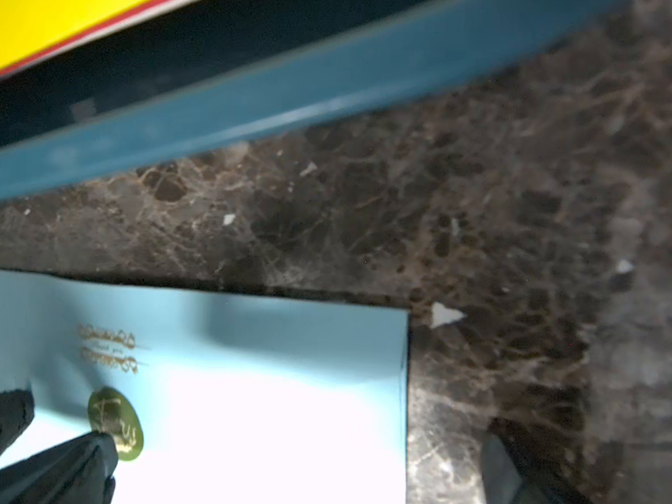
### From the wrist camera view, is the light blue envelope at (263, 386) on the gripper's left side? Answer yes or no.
Yes

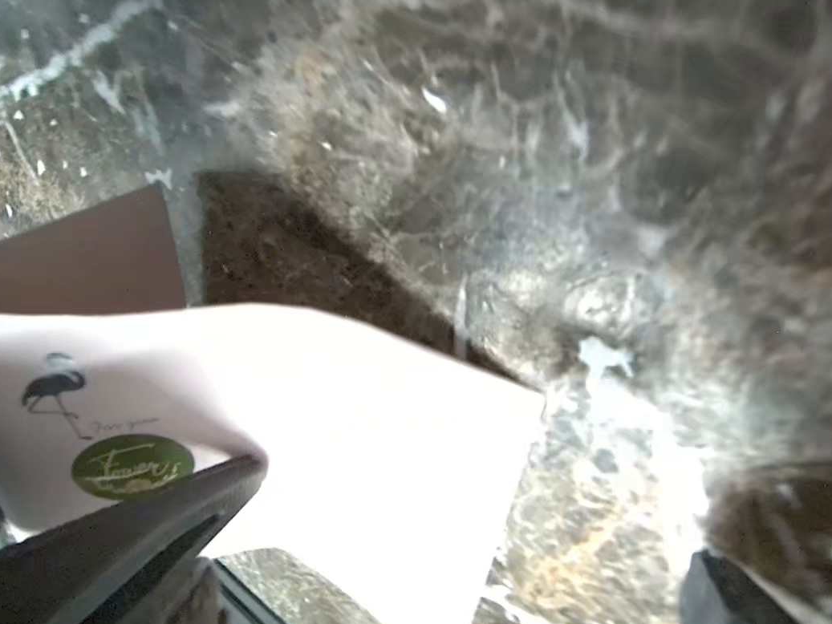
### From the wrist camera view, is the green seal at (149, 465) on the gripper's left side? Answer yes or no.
Yes

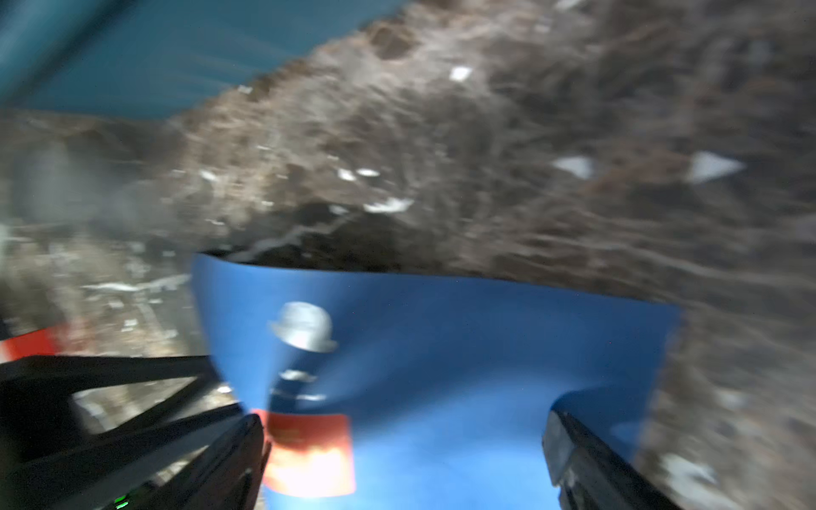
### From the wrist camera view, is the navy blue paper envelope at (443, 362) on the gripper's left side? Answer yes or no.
No

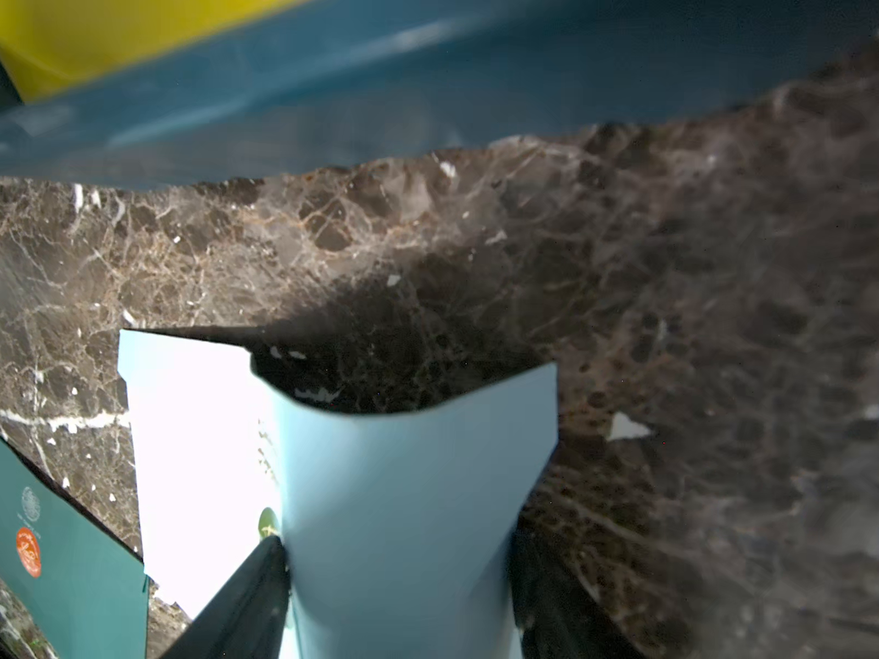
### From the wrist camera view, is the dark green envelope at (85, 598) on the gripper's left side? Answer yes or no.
Yes

